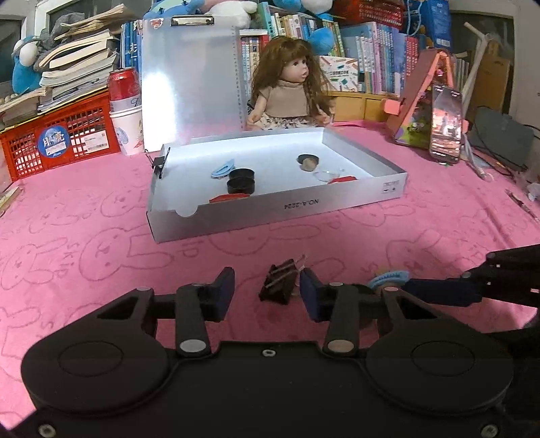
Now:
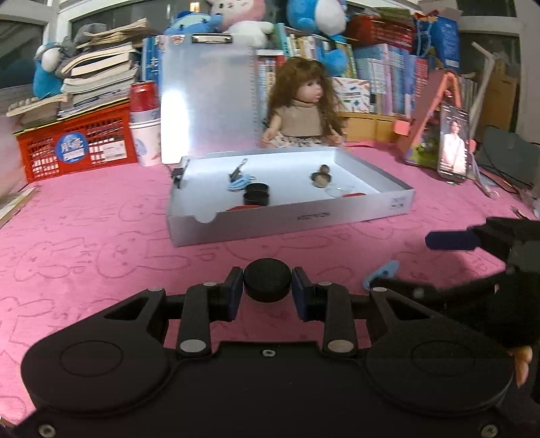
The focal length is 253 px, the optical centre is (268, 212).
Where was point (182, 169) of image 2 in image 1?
[164, 158]
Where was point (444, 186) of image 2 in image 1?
[436, 168]
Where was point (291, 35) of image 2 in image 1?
[275, 14]
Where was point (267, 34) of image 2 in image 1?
[250, 13]
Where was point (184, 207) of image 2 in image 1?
[166, 199]
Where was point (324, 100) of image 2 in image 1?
[311, 80]
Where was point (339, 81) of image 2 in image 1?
[326, 59]
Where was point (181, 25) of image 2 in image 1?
[161, 9]
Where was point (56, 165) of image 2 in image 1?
[39, 161]
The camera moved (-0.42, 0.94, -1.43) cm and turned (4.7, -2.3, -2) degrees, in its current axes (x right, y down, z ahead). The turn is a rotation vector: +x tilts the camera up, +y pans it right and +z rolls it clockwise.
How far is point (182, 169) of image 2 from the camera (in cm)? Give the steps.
Match in image 1: (164, 158)
Lens distortion: too large to triangulate
Depth by eye ≈ 34.9 cm
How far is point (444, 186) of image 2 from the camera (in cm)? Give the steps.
Match in image 1: (436, 168)
Lens distortion: too large to triangulate
Depth by eye ≈ 41.0 cm
